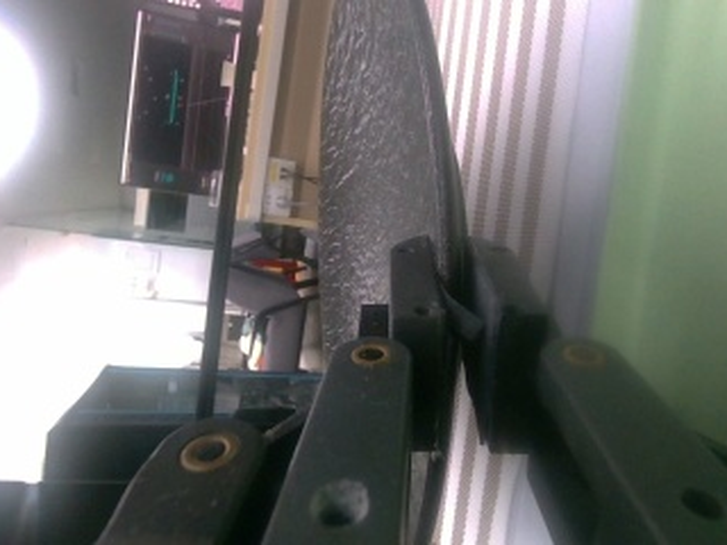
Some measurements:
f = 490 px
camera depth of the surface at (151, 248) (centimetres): 463
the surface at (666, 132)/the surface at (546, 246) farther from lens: surface at (546, 246)
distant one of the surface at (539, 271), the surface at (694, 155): surface at (539, 271)
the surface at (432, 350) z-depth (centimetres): 8
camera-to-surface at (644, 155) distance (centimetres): 15
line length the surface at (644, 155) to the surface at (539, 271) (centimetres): 7
